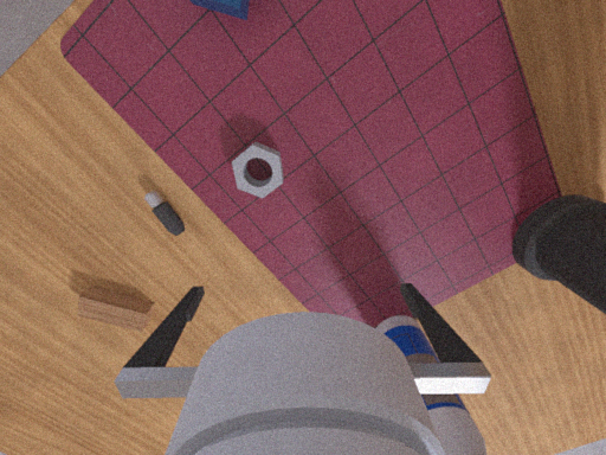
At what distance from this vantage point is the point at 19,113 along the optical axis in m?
0.213

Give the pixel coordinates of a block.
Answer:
[115,308]

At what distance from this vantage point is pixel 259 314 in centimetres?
31.1

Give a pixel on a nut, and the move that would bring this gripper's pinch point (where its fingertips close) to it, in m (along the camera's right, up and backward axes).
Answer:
(249, 180), offset (-0.046, 0.072, -0.088)

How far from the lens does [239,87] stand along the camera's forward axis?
210mm

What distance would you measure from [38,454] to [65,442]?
6.1cm

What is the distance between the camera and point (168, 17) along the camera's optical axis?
189 millimetres

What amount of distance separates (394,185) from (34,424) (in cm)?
59.3

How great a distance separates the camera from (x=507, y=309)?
0.321 m

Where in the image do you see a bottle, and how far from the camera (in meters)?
(439, 405), 0.224 meters

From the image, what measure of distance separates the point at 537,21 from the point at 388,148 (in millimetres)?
136

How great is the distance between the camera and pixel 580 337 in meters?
0.346

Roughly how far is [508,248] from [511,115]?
13.7cm

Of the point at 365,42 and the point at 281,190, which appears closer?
the point at 365,42

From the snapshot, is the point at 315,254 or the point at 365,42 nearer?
the point at 365,42

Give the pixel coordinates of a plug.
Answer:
[165,213]

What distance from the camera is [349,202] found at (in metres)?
0.254

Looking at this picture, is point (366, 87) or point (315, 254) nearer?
point (366, 87)

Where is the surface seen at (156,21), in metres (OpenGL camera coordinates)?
(-0.105, 0.147, -0.190)

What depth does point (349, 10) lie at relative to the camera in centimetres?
19.1

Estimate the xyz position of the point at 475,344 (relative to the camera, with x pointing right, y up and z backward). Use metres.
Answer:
(0.224, -0.152, -0.345)
